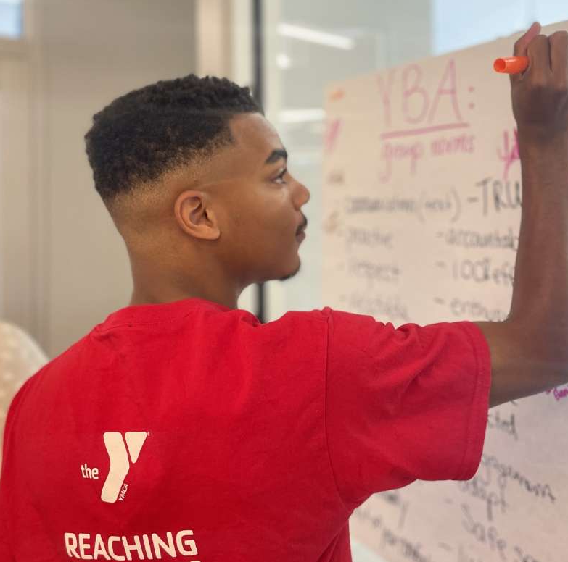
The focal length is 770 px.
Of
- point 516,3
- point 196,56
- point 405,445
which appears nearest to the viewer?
point 405,445

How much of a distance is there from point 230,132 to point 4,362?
0.58 m

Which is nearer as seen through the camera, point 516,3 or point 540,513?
point 540,513

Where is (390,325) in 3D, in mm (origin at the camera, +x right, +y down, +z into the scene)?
(94, 39, 672)

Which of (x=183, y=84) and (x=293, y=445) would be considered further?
(x=183, y=84)

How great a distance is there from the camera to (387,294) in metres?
1.20

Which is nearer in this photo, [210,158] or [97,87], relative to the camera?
[210,158]

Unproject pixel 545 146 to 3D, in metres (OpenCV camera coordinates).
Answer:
(0.26, -0.13, 0.76)

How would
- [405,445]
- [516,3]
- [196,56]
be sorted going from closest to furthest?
[405,445], [516,3], [196,56]

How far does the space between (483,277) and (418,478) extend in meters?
0.39

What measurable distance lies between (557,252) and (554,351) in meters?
0.09

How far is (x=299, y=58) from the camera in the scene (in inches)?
73.8

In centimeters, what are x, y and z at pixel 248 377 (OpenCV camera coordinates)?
(-3, 8, 66)

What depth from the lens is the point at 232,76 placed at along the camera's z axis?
185cm

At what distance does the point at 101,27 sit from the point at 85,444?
85cm

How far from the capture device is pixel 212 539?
26.7 inches

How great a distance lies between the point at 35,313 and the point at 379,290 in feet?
2.05

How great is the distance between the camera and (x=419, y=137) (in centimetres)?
110

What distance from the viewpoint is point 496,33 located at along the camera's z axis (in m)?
1.18

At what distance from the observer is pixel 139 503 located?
0.68m

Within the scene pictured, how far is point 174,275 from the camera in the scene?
2.50ft

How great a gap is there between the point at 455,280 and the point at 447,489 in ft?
0.97

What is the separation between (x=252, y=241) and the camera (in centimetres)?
76
